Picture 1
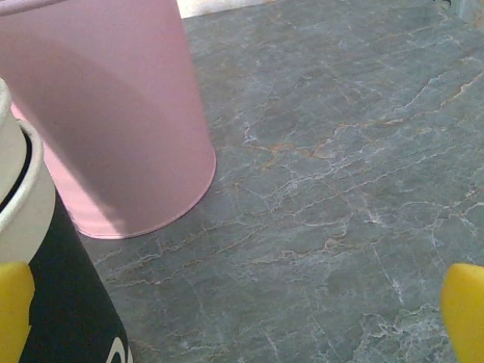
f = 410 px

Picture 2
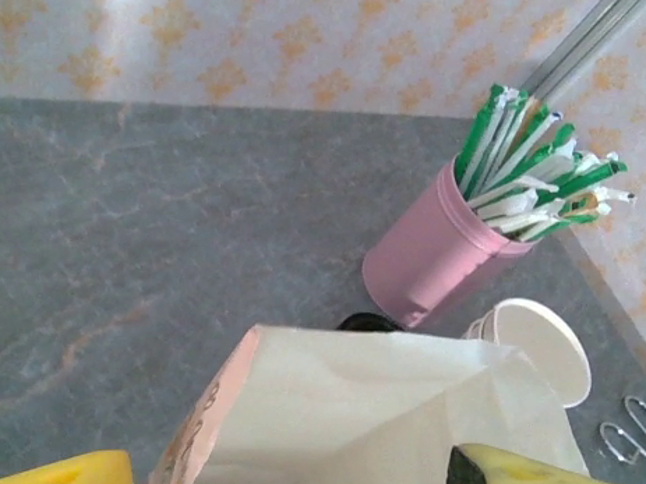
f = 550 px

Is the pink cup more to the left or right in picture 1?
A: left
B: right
A
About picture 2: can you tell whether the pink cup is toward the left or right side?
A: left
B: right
B
